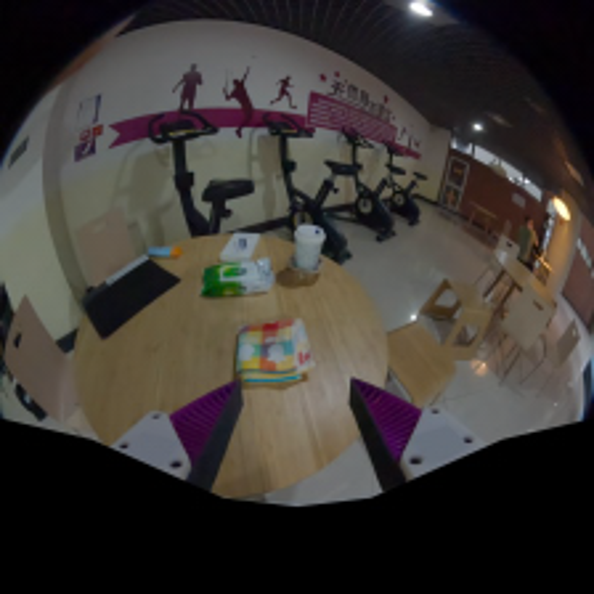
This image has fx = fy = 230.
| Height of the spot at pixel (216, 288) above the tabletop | 2.1 cm |
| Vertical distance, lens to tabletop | 42.7 cm |
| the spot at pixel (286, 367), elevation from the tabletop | 4.2 cm |
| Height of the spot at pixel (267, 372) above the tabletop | 3.1 cm |
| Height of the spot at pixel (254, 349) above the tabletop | 4.3 cm |
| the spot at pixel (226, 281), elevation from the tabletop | 3.7 cm |
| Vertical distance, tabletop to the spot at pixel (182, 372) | 0.0 cm |
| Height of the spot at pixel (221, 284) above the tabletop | 3.2 cm |
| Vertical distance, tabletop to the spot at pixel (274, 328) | 5.3 cm |
